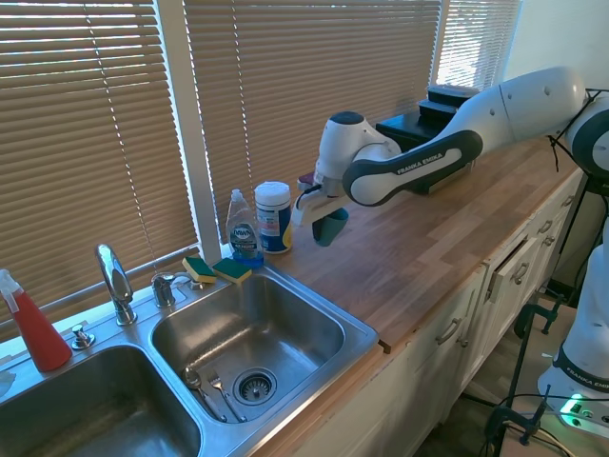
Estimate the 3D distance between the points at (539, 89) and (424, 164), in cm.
20.5
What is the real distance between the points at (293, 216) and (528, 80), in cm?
51.3
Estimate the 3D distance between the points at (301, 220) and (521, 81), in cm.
49.0
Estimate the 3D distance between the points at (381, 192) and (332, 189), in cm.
15.7
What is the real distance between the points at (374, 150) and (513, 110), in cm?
24.5
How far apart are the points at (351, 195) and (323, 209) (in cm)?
17.2
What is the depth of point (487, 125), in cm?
64.8
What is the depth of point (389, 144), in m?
0.79
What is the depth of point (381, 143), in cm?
78.4
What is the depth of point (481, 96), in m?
0.66
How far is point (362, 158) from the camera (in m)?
0.74
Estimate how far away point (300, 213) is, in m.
0.86
